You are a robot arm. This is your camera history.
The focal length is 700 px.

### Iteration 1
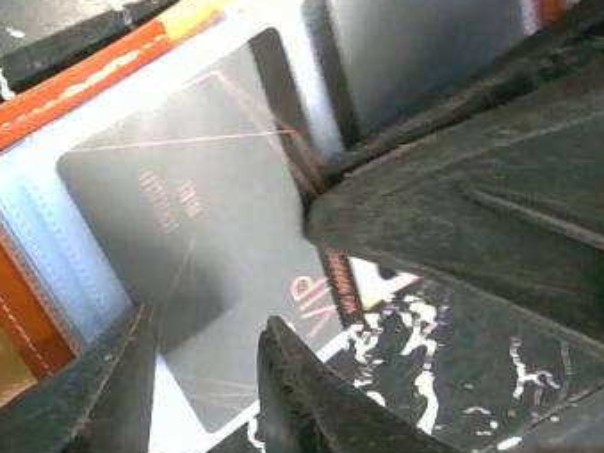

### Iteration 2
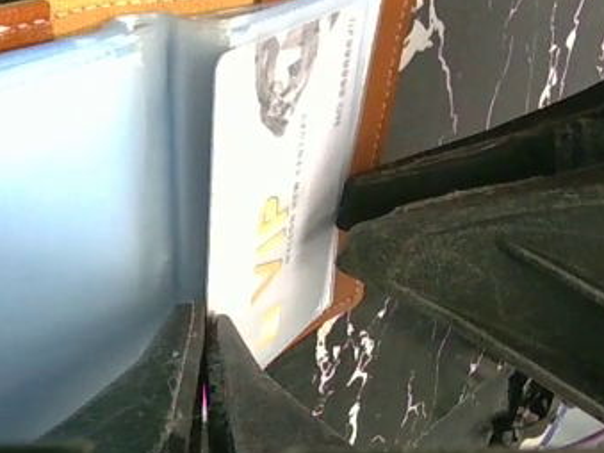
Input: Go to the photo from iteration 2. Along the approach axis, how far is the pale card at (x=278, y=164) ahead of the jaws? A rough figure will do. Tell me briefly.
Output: 3 cm or so.
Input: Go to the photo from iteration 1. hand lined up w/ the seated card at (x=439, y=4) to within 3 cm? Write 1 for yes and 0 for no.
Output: 0
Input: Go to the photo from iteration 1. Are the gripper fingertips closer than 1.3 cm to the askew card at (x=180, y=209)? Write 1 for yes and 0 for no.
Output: 0
